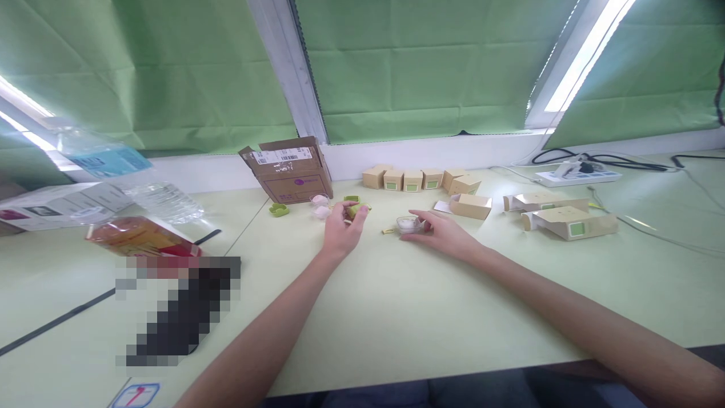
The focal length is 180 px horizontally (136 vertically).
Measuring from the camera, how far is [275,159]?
45.1 cm

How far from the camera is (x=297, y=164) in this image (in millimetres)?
458

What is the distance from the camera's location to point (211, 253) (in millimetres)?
405

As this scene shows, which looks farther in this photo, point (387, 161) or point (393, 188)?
point (387, 161)

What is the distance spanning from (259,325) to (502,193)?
0.64m

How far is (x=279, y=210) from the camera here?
48.9 centimetres

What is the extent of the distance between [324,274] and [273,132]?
0.65m

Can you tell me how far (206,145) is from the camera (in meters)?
0.67

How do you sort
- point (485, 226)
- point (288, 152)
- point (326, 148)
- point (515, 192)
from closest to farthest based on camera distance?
point (485, 226), point (288, 152), point (515, 192), point (326, 148)

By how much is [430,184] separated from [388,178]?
132 millimetres

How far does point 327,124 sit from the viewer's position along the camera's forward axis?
618mm

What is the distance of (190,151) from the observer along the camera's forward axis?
68.0cm

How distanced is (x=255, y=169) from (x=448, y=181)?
515 millimetres

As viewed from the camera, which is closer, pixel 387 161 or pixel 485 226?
pixel 485 226

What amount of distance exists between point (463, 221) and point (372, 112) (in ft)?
1.75

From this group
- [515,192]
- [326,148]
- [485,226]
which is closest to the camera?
[485,226]

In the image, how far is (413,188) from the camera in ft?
1.78

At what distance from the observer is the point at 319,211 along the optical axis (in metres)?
0.46

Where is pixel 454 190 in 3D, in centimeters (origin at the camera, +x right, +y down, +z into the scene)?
(25.6, -5.1, 49.2)

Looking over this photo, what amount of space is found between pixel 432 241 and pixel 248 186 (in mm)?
653

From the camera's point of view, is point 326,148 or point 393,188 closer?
point 393,188

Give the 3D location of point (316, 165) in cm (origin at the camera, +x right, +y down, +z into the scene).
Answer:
(-11.3, -12.8, 46.0)

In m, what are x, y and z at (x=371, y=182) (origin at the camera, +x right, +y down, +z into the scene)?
(0.030, -0.088, 0.571)
